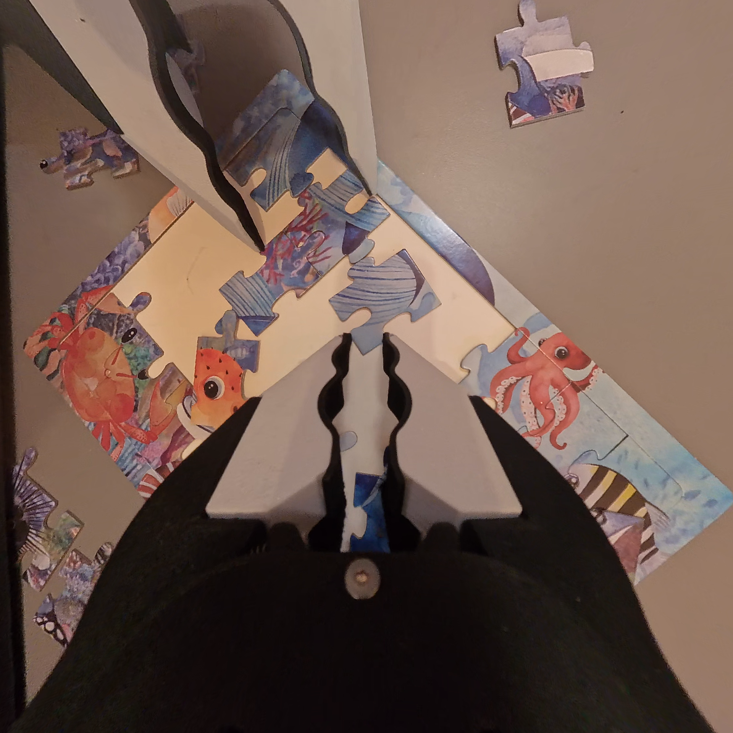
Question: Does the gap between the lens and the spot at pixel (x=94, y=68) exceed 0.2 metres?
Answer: Nope.

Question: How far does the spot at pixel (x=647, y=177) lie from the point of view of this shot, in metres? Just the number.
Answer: 0.143

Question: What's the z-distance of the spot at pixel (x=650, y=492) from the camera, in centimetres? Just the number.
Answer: 13.9

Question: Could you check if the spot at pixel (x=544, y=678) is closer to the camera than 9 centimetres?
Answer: Yep.

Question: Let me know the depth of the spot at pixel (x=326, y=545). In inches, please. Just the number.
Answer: 6.1

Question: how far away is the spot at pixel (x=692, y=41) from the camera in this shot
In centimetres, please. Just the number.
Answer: 14.3

